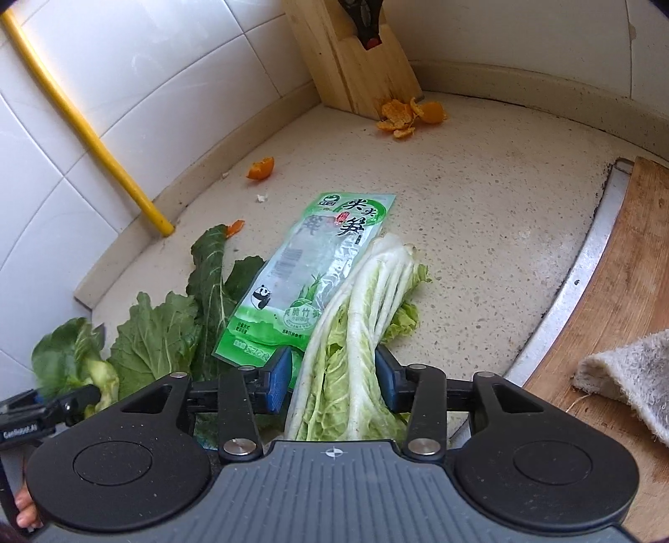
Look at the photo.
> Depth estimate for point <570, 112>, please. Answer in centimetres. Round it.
20 centimetres
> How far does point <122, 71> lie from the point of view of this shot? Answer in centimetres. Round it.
25 centimetres
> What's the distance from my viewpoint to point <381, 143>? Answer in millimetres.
294 millimetres
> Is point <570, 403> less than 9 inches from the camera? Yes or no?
yes
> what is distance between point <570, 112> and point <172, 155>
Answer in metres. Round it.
0.48 metres
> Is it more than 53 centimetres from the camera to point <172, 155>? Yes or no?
no
